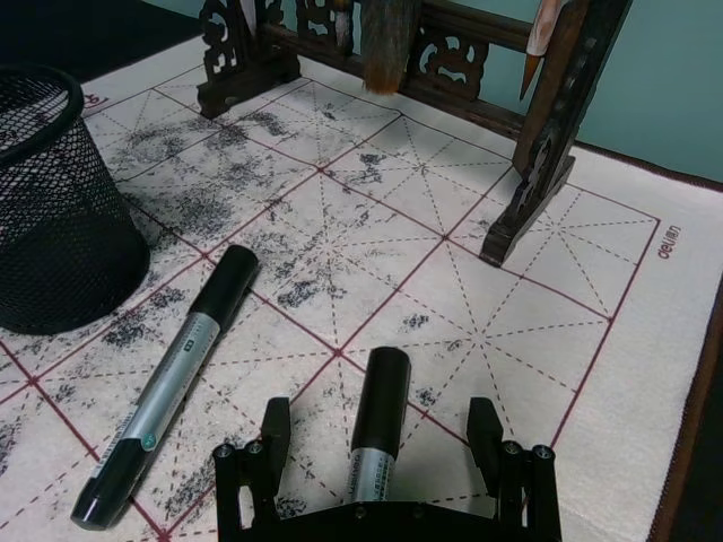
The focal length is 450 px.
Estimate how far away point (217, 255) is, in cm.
25.4
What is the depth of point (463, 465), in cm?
18.0
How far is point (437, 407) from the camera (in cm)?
19.6
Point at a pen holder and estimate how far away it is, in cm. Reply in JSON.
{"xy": [51, 215], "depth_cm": 18.2}
